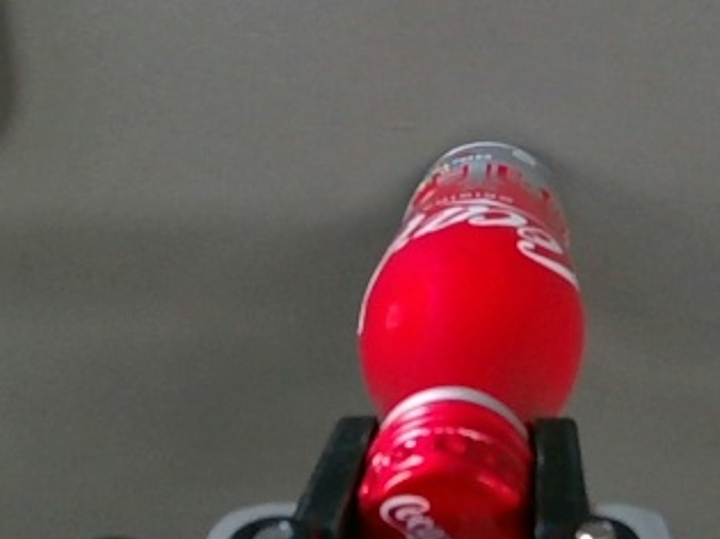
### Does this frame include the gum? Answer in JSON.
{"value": false}

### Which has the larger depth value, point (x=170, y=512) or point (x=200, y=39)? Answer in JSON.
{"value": "point (x=170, y=512)"}

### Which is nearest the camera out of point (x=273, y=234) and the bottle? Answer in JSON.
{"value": "bottle"}

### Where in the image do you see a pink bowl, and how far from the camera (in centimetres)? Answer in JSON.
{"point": null, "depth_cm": null}

